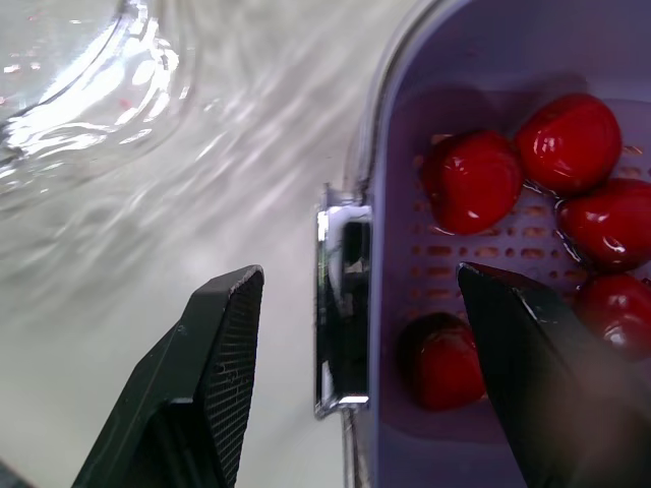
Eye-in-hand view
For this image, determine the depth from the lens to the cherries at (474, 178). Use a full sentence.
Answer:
By my estimate, the cherries at (474, 178) are 12.2cm from the camera.
